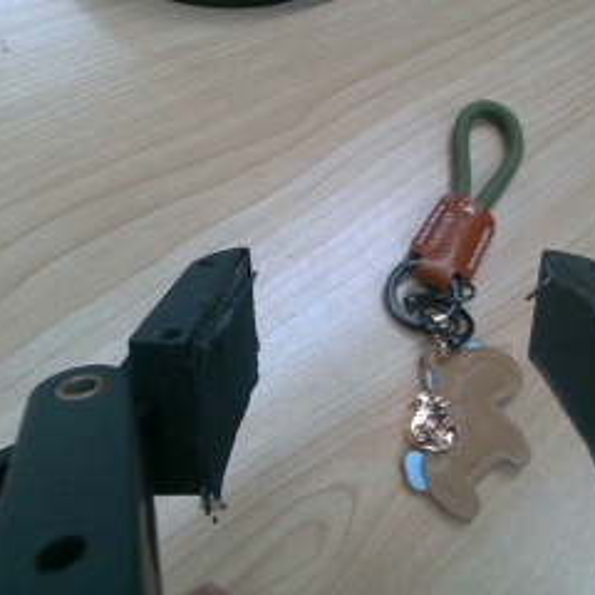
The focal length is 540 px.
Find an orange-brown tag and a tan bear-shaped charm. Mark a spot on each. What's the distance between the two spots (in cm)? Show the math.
Orange-brown tag: at (452, 241), depth ~ 19.7 cm
Tan bear-shaped charm: at (472, 378), depth ~ 18.2 cm
Offset across the image ~ 4.8 cm
Depth offset = 19.7 - 18.2 = 1.5 cm
Straight-line distance = sqrt(offset across the image**2 + depth offset**2) = sqrt(4.8**2 + 1.5**2) = 5.0 cm
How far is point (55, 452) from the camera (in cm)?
6.2
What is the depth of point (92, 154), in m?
0.194
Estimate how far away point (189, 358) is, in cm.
7.7
